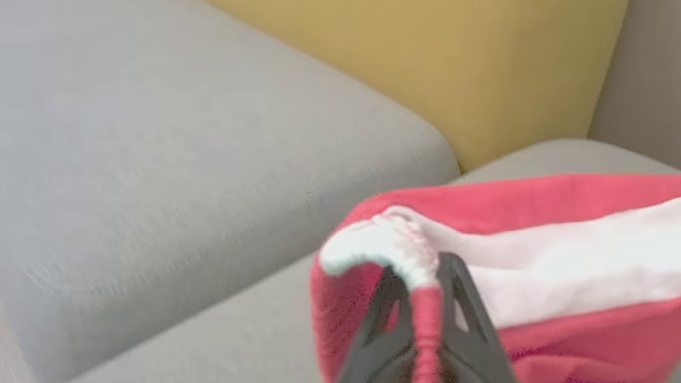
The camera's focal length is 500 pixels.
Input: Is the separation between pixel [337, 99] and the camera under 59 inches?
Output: Yes.
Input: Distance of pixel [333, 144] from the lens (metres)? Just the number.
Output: 0.666
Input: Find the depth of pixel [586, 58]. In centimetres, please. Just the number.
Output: 74.0
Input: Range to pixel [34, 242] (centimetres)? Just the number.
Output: 54.4
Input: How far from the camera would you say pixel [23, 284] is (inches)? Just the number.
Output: 20.7
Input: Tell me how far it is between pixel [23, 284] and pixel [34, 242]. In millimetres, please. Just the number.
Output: 43
